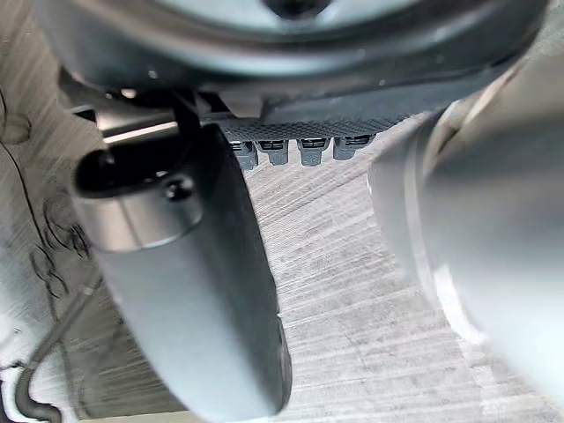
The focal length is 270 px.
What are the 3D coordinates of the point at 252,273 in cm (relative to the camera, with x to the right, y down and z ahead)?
(-0.9, 1.4, 6.4)

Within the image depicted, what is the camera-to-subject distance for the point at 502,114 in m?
0.134

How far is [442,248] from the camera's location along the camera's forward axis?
14.6 cm

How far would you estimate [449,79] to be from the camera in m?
0.053

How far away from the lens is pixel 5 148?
3.367 feet

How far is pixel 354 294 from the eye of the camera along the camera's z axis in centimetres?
66.4

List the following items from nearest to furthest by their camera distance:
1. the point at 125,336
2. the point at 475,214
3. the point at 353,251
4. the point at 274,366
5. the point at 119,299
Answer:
1. the point at 119,299
2. the point at 274,366
3. the point at 475,214
4. the point at 353,251
5. the point at 125,336

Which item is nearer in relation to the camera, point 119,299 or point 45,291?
point 119,299

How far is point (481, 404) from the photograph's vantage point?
2.020ft

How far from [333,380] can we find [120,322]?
0.844m

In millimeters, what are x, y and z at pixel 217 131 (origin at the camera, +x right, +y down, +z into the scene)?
(-17, -19, 63)

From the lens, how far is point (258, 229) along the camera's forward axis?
0.244 feet

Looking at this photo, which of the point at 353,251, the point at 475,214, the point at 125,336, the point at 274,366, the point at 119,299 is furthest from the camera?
the point at 125,336

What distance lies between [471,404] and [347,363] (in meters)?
0.293

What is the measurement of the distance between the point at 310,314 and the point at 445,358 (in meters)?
0.329

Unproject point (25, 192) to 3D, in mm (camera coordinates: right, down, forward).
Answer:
(-1046, -88, 1046)

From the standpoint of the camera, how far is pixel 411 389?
2.207 feet

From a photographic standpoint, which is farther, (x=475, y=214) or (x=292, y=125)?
(x=475, y=214)

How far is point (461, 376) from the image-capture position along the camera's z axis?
2.026ft

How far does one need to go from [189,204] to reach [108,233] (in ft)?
0.046

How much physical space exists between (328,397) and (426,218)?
32.30 inches

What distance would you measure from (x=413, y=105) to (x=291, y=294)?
0.717m
